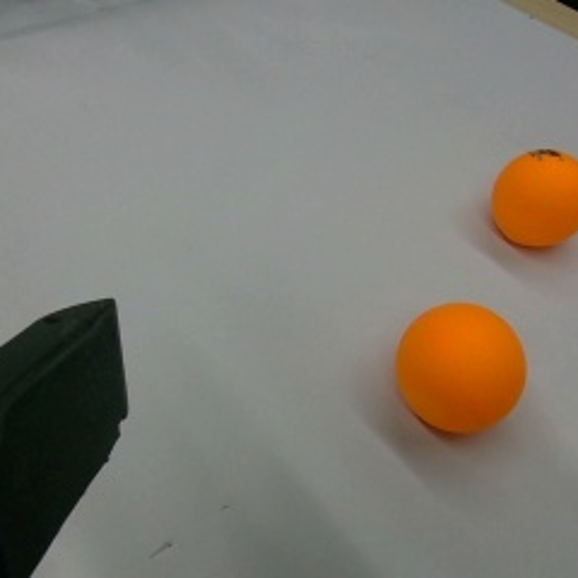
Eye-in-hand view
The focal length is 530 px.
Can I get the width of the orange ball at (461,364)? Measure in cm. Return JSON.
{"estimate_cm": 3.8}

Find the depth of the orange ball at (461,364). Measure in cm. Return JSON.
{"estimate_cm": 15.0}

